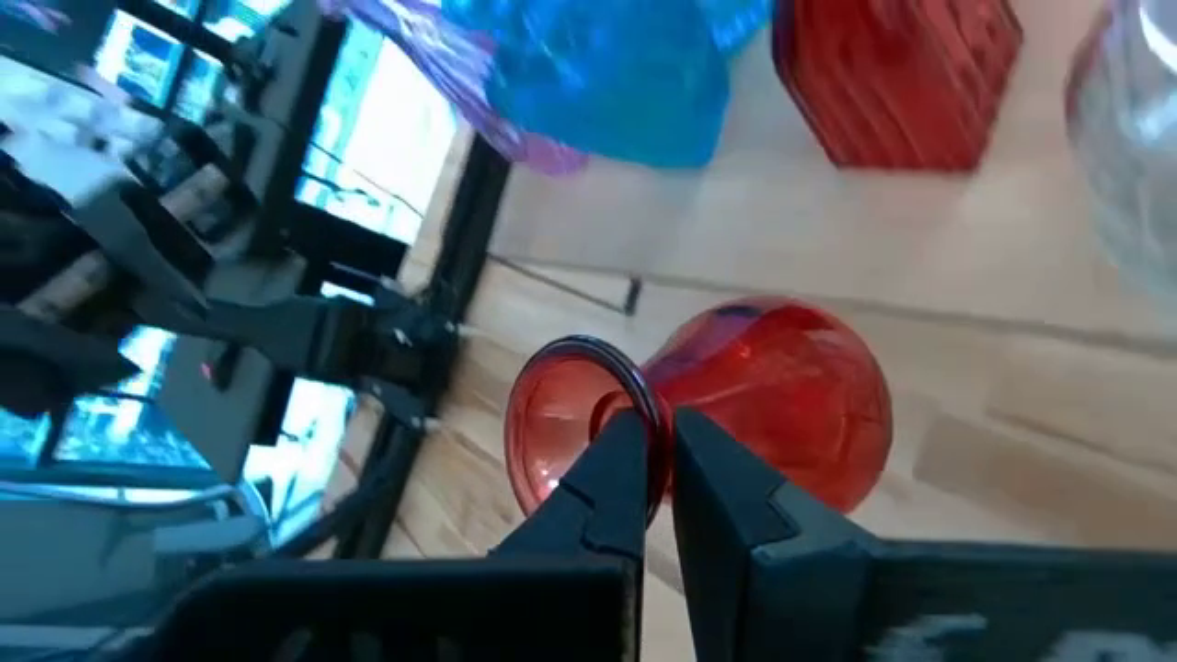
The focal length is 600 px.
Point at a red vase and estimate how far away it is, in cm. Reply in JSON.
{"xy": [892, 65], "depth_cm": 16.9}
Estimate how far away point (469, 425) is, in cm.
60.7
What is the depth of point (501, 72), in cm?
23.7
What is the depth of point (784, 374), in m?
0.141
